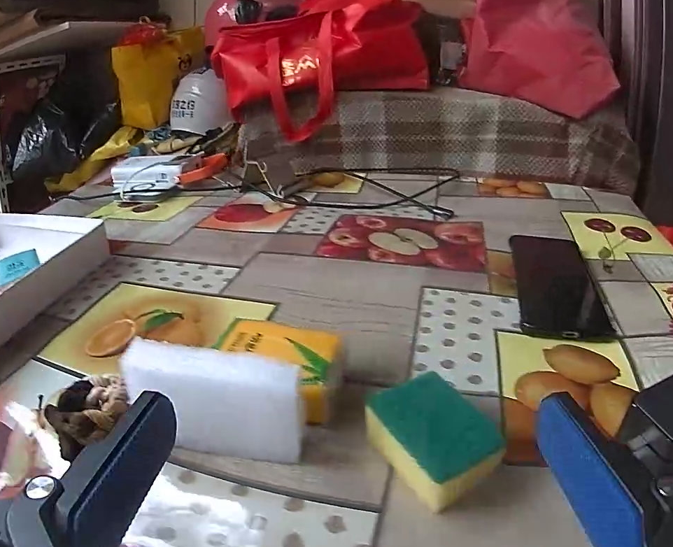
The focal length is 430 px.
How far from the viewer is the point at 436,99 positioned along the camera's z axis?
0.671 metres

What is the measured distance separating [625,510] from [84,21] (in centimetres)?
112.0

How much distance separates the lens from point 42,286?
0.310 meters

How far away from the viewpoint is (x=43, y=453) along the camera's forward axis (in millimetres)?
185

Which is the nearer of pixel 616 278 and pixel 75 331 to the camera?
pixel 75 331

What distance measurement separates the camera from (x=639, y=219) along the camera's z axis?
44.5 cm

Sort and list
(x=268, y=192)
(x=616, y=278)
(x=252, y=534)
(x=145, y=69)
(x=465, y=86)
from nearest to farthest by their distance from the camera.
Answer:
1. (x=252, y=534)
2. (x=616, y=278)
3. (x=268, y=192)
4. (x=465, y=86)
5. (x=145, y=69)

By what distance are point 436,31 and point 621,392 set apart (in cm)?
80.2

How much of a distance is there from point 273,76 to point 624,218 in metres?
0.607

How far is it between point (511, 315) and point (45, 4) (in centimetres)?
104.9

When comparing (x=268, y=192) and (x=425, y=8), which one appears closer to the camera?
(x=268, y=192)

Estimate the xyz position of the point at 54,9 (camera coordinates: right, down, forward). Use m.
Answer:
(-0.628, -0.573, 0.662)

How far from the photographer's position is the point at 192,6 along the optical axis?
1.023 meters

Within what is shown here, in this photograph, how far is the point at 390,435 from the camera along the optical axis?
0.179 meters

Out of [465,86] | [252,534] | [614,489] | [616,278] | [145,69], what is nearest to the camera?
[614,489]

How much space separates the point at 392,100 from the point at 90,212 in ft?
1.716

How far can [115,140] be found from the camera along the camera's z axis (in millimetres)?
940

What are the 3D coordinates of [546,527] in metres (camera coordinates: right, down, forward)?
(0.091, 0.113, 0.150)

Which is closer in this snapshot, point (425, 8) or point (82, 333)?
point (82, 333)

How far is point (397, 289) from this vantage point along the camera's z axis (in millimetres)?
340

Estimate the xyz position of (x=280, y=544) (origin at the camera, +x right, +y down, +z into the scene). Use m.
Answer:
(-0.025, 0.113, 0.154)

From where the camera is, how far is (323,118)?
696 mm

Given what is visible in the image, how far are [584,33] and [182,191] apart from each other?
27.22 inches
